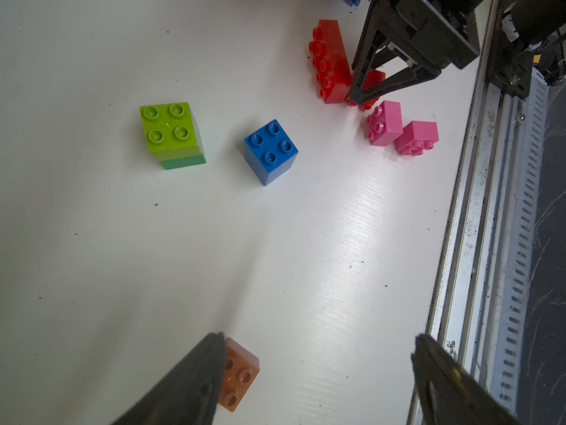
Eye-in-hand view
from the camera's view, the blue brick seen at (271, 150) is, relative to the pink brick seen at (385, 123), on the left.
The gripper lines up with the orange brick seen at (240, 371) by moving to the left.
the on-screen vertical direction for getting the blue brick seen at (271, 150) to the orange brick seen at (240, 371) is down
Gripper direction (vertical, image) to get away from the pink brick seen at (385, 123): down.
